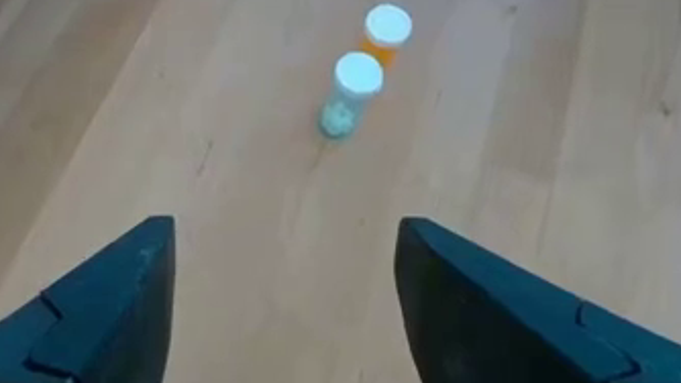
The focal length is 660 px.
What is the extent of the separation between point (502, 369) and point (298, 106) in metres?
0.360

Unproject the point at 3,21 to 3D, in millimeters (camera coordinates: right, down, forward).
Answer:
(-223, -113, 401)

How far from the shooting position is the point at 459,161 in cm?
43.8

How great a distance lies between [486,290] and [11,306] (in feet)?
1.075

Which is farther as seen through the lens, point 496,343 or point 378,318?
point 378,318

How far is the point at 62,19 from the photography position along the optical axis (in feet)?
1.348

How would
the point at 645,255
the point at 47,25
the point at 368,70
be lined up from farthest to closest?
the point at 645,255, the point at 47,25, the point at 368,70

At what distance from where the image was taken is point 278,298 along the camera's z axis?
0.379 m

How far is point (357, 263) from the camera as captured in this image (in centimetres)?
39.7

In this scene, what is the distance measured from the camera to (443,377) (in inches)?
3.62

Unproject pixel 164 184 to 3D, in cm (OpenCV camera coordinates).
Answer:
(-10.6, -0.4, 38.7)

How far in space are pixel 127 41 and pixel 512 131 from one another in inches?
10.24

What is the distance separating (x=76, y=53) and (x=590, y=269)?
346 mm

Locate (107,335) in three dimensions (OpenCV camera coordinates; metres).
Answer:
(-0.025, 0.015, 0.068)

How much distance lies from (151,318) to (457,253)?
0.043m

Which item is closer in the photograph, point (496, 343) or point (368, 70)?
point (496, 343)

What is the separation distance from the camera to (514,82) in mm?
471

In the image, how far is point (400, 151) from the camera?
432 millimetres

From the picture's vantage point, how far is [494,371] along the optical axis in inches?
3.13

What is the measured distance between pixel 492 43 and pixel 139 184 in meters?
0.263

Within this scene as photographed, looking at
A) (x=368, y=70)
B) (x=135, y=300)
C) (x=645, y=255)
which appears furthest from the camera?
(x=645, y=255)

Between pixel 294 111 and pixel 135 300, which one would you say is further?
pixel 294 111

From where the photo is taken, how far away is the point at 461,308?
8.6cm
